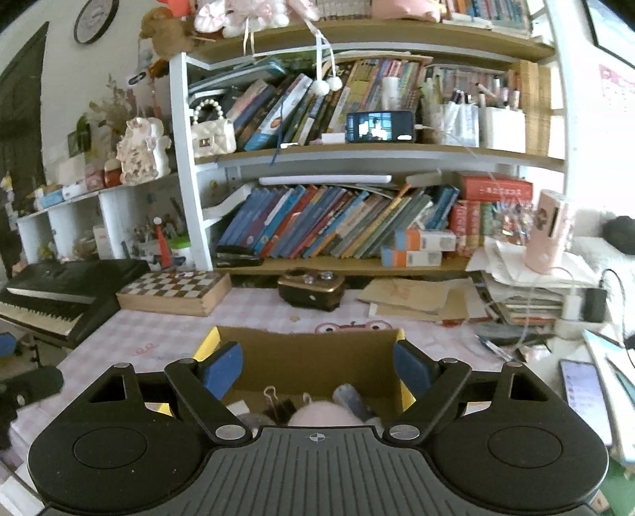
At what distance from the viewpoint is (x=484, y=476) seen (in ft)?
0.13

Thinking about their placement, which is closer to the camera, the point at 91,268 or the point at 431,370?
the point at 431,370

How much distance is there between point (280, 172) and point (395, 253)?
399 millimetres

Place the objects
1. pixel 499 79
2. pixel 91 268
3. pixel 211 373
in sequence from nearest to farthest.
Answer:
pixel 211 373 → pixel 499 79 → pixel 91 268

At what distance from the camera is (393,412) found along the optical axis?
0.35 m

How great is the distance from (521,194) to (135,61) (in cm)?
121.1

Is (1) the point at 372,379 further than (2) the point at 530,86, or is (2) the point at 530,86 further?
(2) the point at 530,86

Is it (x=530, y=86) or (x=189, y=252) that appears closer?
(x=530, y=86)

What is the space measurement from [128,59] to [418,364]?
1094 millimetres

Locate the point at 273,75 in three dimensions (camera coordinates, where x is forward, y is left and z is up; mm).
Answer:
(567, 106, 459)

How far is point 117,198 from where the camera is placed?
84.0 cm

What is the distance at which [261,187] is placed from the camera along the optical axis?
74.7 cm

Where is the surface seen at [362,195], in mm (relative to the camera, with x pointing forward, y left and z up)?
(695, -105, 191)

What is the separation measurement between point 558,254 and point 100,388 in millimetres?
686

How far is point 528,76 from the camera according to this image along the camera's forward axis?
46.9 cm

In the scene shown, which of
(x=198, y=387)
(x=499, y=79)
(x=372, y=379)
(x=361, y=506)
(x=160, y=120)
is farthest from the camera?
(x=160, y=120)

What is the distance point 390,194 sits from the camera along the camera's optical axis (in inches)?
27.01

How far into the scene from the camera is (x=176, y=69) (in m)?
0.53

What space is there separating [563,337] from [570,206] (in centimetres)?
24.8

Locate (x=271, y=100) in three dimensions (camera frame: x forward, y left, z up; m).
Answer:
(0.612, 0.114, 0.414)

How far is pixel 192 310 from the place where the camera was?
0.61m

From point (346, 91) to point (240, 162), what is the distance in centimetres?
33.1

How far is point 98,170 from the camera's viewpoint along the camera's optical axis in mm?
742
